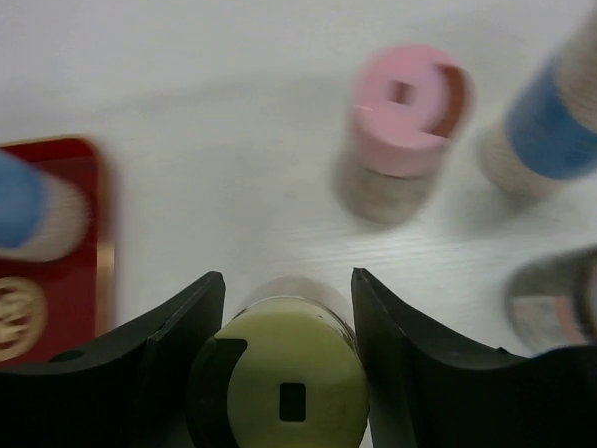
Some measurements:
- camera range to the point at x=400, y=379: 8 centimeters
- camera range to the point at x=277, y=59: 29 centimeters
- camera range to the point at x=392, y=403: 9 centimeters
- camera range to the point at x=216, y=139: 28 centimeters
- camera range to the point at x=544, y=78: 17 centimeters
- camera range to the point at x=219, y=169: 27 centimeters
